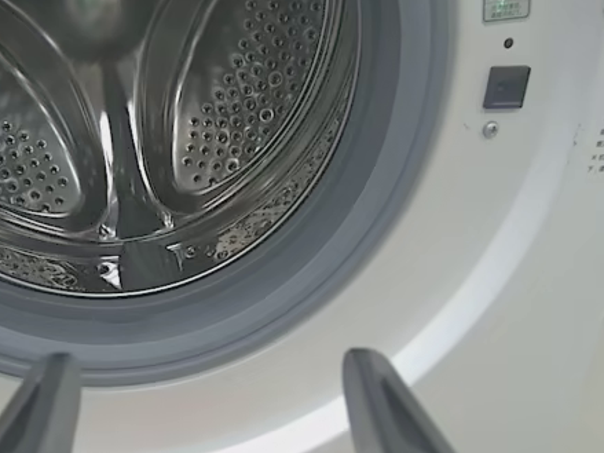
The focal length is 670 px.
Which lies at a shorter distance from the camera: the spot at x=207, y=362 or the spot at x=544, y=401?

The spot at x=207, y=362

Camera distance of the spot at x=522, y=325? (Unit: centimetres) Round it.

Around 41 cm

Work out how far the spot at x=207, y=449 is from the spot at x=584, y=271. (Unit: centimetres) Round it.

Around 24 cm

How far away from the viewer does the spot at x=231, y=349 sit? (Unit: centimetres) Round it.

Around 37 cm

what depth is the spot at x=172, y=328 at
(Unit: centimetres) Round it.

Around 36 cm

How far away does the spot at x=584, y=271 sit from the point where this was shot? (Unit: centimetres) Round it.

Around 40 cm

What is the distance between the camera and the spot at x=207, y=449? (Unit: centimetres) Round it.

Around 39 cm

